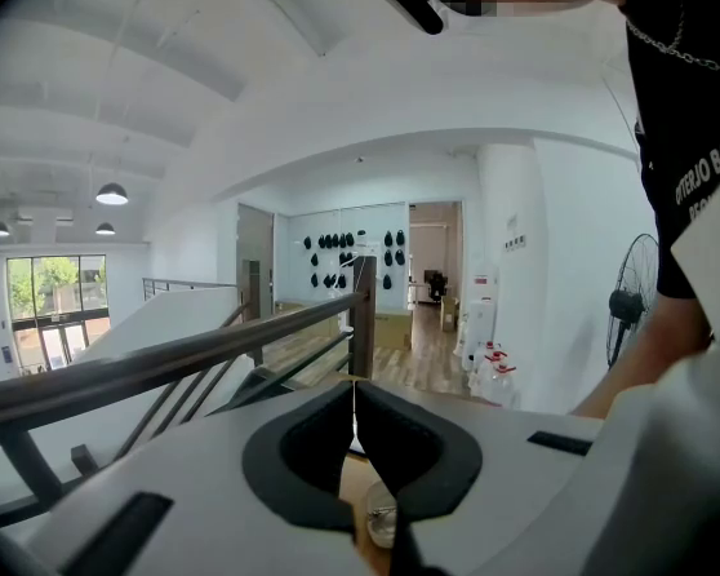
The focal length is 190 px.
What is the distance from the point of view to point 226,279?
2.643 meters

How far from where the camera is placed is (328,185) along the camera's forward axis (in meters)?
3.502

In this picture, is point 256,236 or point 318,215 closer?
point 256,236

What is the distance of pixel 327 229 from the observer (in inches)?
141.04

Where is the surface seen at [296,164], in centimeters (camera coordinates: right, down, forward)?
(-56.8, -111.7, 152.9)

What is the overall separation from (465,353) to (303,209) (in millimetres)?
3743

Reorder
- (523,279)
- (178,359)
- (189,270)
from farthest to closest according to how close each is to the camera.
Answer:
1. (189,270)
2. (523,279)
3. (178,359)

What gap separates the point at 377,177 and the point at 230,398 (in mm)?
3885

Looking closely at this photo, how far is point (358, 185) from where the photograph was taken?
10.855 ft

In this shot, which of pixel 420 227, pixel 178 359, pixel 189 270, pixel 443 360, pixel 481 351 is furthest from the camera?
pixel 420 227

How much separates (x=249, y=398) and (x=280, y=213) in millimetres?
3815

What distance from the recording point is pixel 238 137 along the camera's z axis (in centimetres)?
174.0

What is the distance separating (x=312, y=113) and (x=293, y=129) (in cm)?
23.8

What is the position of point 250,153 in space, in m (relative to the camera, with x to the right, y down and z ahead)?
(-1.159, -1.460, 1.666)

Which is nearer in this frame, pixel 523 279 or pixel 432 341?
pixel 523 279

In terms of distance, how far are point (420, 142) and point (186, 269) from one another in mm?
3923

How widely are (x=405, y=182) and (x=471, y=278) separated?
1.935 m

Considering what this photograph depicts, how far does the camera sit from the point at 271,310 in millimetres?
3687

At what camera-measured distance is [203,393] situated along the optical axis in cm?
142.9

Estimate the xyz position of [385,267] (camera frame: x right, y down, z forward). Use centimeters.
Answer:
(42.7, -33.9, 326.6)

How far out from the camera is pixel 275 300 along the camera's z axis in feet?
12.126

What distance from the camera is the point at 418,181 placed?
9.656 feet

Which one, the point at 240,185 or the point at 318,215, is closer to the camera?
the point at 240,185
